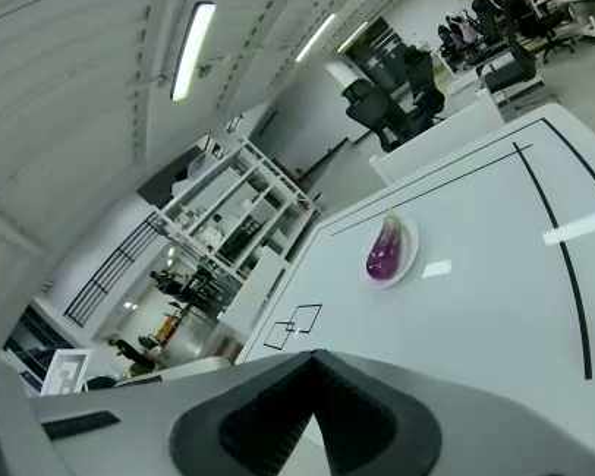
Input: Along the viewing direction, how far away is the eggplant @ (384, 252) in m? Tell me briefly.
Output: Roughly 0.32 m.
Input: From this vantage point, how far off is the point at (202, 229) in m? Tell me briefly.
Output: Depth: 3.07 m.
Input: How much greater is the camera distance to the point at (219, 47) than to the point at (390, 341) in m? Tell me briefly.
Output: I'd say 2.02 m.
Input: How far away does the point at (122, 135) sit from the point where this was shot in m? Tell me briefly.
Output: Around 2.33 m.
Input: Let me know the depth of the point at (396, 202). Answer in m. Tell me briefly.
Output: Somewhere near 0.50 m.
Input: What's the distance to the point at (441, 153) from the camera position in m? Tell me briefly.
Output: Approximately 0.47 m.
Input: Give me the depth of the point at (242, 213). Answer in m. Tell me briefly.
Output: 3.52 m from the camera.
